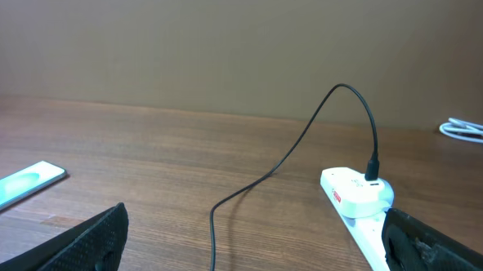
To reach the phone @ (26, 181), the hand has to go left.
